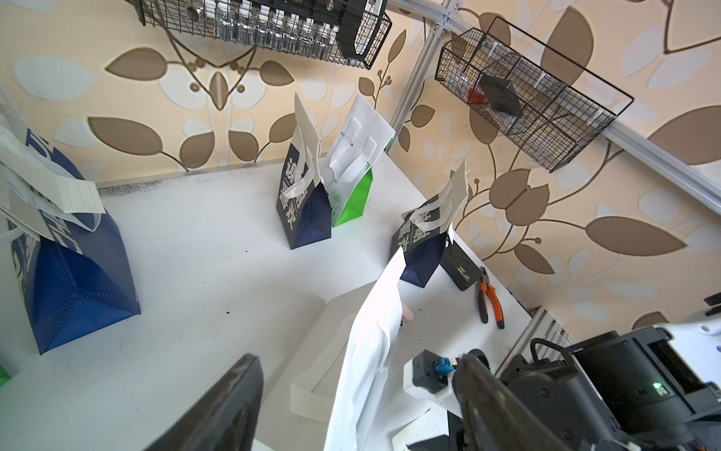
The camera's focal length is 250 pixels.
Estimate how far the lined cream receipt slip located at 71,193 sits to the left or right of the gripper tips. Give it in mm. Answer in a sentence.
The horizontal offset in the image from the tool tip to the lined cream receipt slip located at 71,193 is 348 mm left.
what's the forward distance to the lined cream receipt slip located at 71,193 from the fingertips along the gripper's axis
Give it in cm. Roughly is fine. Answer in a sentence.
In the gripper's forward direction, the gap from the tips to the lined cream receipt slip located at 71,193 measures 23 cm.
